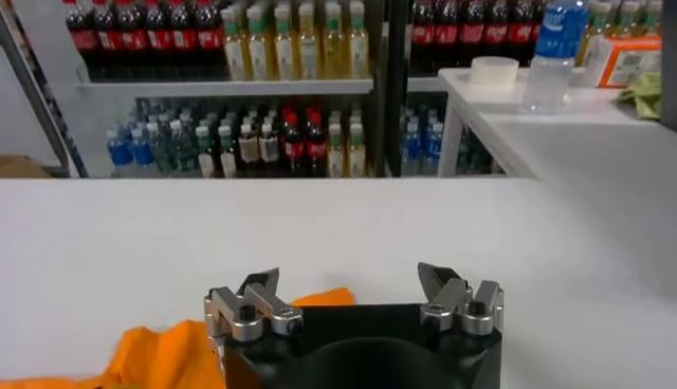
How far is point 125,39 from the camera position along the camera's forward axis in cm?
97.0

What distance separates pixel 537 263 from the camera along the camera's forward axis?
28.8cm

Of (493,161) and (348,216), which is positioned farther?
(493,161)

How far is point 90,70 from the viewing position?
103.7 centimetres

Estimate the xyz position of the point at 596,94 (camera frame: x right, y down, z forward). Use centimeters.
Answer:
(50.4, -20.6, 68.8)

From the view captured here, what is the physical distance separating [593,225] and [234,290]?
0.33 m

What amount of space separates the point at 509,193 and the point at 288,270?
25.0 centimetres

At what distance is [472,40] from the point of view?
0.99 metres

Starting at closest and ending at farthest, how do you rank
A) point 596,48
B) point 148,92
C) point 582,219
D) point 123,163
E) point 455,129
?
point 582,219 → point 596,48 → point 455,129 → point 148,92 → point 123,163

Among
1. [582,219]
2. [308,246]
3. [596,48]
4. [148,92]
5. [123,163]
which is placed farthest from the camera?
[123,163]

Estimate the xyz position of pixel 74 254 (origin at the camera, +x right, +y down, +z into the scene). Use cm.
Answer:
(-23.2, 4.8, 30.0)

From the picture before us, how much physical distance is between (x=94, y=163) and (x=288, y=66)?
2.296ft

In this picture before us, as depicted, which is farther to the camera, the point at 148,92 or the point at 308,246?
the point at 148,92

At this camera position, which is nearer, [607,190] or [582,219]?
[582,219]

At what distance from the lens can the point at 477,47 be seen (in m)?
1.01

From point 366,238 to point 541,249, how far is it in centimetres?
15.2

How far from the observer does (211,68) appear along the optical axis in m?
1.04

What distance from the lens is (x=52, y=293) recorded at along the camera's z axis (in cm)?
26.4

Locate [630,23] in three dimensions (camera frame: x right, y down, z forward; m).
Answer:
(0.800, -0.483, 0.964)

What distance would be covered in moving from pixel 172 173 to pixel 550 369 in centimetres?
119.8

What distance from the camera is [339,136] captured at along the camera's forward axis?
3.682 ft

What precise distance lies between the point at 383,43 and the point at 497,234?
0.72 metres

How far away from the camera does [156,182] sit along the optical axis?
0.40 m
